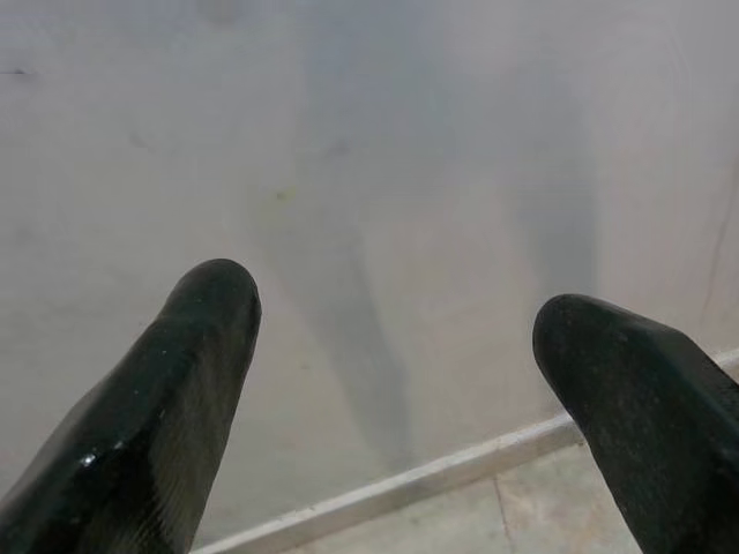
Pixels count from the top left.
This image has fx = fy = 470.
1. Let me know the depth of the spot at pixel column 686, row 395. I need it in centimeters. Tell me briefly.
The camera is 6.3 cm from the spot at pixel column 686, row 395.
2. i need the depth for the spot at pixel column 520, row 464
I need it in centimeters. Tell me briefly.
It's roughly 86.0 cm from the lens.
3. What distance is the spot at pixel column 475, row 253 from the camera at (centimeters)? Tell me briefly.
It's roughly 55.9 cm from the lens.
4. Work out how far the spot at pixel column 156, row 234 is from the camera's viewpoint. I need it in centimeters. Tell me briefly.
Around 46.0 cm.
